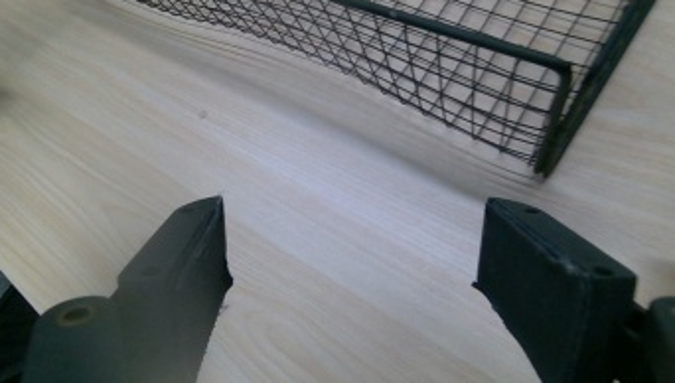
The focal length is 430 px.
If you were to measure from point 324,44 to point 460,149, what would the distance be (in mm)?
103

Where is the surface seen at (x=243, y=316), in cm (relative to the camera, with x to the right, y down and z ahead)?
(-4.5, 6.0, 20.3)

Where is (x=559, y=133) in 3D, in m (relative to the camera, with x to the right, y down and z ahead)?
(0.095, -0.025, 0.188)

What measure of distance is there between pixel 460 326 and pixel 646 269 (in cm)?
7.1

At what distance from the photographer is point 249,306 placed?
0.668 ft

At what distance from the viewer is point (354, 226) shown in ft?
0.669

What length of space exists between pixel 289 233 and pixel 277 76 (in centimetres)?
9.8

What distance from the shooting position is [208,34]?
0.928 feet

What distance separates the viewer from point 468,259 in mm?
184

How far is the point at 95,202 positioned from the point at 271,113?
0.125 metres

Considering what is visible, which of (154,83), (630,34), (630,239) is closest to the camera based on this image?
(630,239)

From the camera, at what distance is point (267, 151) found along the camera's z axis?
234mm

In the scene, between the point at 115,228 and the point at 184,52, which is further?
the point at 184,52

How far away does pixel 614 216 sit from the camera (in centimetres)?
17.4

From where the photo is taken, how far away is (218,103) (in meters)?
0.258

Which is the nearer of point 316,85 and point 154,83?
point 316,85

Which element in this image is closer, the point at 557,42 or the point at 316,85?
the point at 557,42

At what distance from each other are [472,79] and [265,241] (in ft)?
0.422

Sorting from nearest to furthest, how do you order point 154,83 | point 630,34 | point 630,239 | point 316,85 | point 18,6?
point 630,239 → point 630,34 → point 316,85 → point 154,83 → point 18,6

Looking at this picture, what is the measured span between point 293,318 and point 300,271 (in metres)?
0.022

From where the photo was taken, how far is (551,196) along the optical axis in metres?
0.184

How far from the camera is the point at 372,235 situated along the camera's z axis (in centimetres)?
20.0

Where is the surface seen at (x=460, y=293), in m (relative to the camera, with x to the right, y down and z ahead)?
(0.051, 0.042, 0.180)
